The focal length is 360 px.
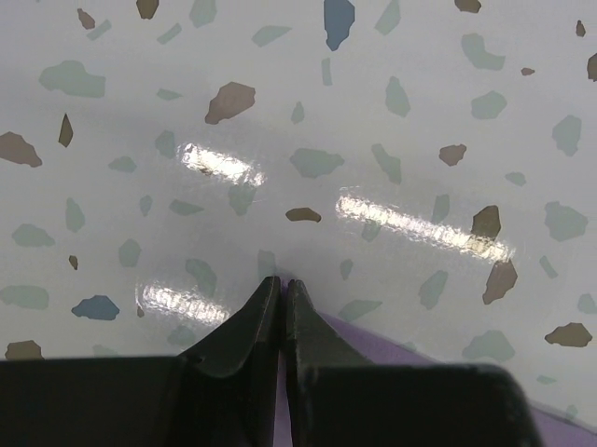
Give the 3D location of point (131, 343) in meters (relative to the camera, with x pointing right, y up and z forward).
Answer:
(-0.075, -0.050, 0.155)

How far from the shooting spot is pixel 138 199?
5.86 inches

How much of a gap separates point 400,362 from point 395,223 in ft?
0.20

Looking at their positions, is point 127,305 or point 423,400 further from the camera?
point 127,305

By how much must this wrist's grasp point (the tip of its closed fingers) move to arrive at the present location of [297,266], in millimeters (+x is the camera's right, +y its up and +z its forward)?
(5, 8, 3)

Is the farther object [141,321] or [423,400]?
[141,321]

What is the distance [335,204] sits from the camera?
0.15 meters

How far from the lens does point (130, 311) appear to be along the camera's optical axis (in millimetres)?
154

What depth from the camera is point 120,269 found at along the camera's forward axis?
15.2cm

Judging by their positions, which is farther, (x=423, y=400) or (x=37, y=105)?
(x=37, y=105)

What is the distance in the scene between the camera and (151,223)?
0.491ft

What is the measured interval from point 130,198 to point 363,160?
9.7 cm

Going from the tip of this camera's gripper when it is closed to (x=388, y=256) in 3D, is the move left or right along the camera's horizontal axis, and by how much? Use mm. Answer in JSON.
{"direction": "right", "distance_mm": 43}

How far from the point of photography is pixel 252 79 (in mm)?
144

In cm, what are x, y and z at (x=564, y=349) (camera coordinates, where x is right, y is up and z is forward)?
(11.2, -5.3, 15.5)

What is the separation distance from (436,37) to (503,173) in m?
0.06

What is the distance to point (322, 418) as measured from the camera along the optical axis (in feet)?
0.10

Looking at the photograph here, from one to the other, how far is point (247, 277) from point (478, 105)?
0.383ft

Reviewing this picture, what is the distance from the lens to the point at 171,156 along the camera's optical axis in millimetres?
147

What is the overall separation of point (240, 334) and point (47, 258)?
11.3 cm

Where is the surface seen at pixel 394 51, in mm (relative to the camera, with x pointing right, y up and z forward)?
(35, 69, 142)

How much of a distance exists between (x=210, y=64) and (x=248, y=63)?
0.60 inches

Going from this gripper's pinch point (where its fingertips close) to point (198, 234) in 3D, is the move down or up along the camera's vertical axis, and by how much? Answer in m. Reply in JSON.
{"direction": "up", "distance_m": 0.021}

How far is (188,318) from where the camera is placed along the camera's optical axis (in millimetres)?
154

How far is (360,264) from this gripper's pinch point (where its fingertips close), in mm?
33
